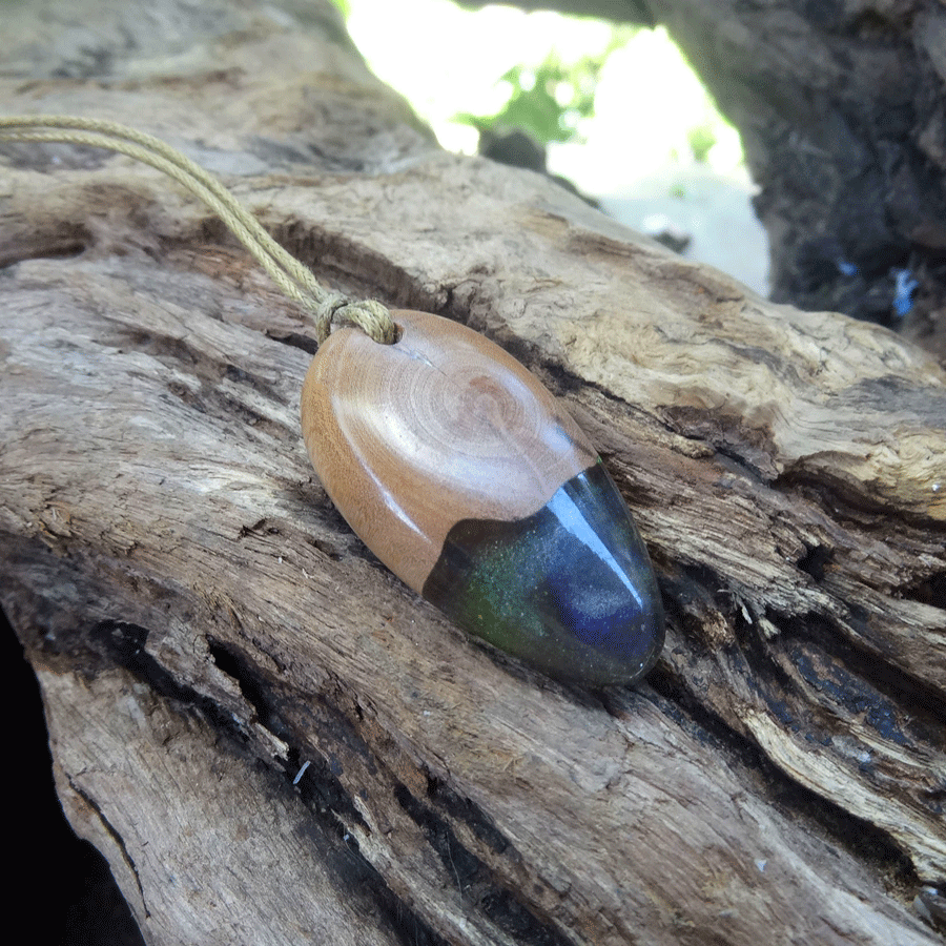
> How wide does the wood and resin pendant at [485, 497] measure? Answer in a sentence.
That'd be about 2.3 centimeters.
> camera to the wood and resin pendant at [485, 497] distance pls
Answer in a sentence.
That's 10.9 centimeters.
> Estimate the physical length of the wood and resin pendant at [485, 497] from the picture. Tell me briefly.
Around 4.6 centimeters, longest side.
